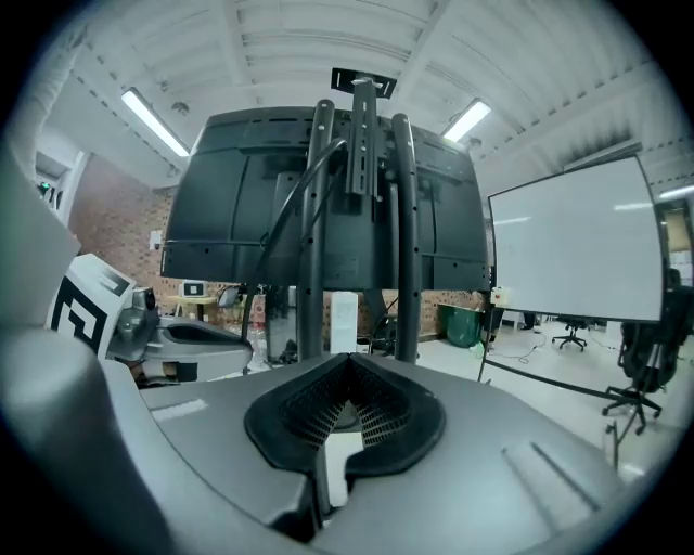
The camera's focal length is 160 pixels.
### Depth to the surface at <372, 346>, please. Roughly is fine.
Looks like 204 centimetres.

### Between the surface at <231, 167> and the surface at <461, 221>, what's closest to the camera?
The surface at <231, 167> is nearer the lens.

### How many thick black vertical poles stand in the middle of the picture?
Two

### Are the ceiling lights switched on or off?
switched on

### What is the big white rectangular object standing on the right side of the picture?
a whiteboard

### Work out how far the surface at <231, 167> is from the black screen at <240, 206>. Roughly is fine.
Roughly 15 centimetres in a straight line.

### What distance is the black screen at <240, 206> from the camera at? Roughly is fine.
39 centimetres.

